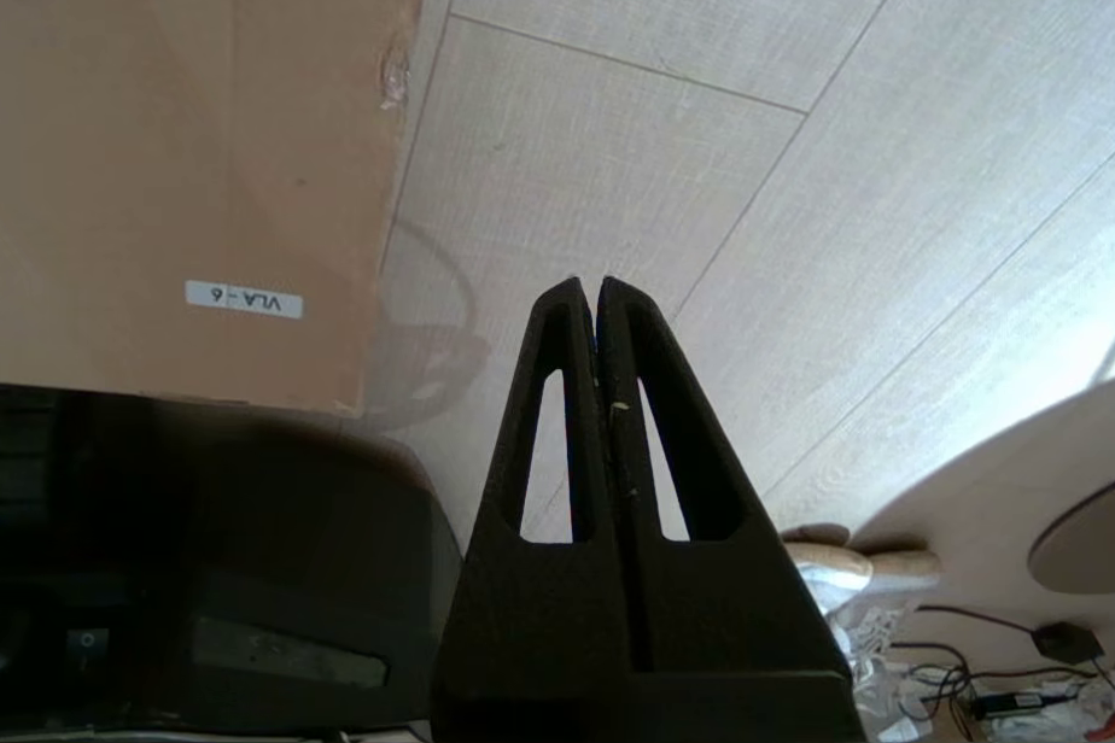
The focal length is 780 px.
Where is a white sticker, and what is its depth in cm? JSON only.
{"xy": [211, 294], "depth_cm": 27.9}
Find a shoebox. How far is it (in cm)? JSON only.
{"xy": [82, 77], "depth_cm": 22.5}
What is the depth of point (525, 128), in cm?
41.9
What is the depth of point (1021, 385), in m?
0.645
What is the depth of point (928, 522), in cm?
82.3
